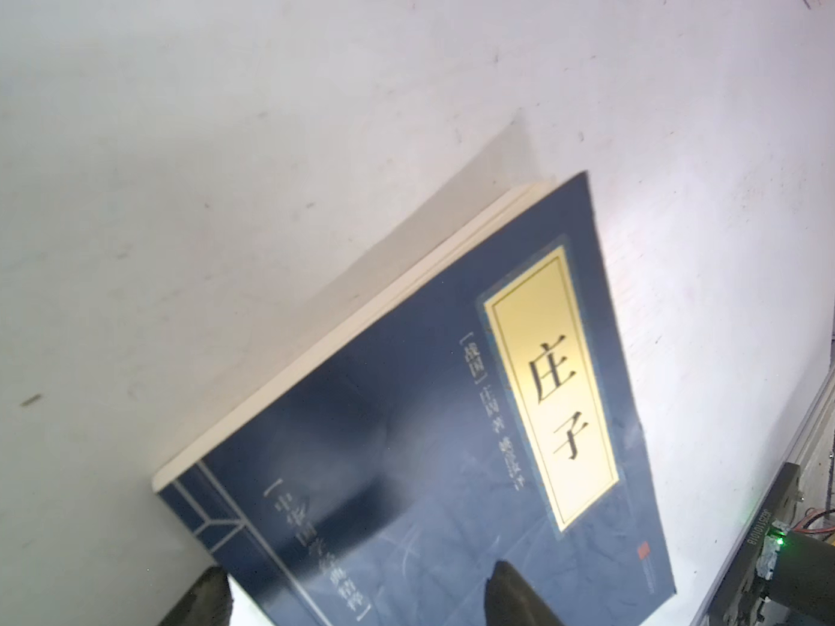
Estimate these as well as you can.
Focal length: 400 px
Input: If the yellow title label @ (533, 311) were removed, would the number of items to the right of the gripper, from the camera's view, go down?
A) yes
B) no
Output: A) yes
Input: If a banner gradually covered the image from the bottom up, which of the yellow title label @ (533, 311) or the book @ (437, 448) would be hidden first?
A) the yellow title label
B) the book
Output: B) the book
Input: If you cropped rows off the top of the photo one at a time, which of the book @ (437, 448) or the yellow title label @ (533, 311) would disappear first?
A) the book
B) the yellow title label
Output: B) the yellow title label
